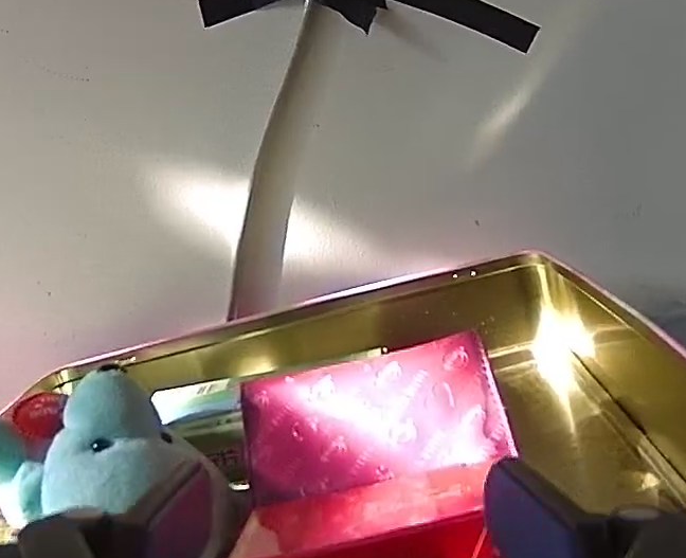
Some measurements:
(1) Please tell me the depth of the spot at pixel (625, 72) as seen from the camera. [centimeters]
Solution: About 46.5 centimetres from the camera.
(2) Tell me the distance from the camera to the spot at pixel (596, 426). [centimeters]
Solution: Maybe 36.3 centimetres.
(3) Which of the spot at pixel (405, 486) and the spot at pixel (345, 257) is at the front, depth-wise?
Solution: It looks like the spot at pixel (405, 486) is nearer.
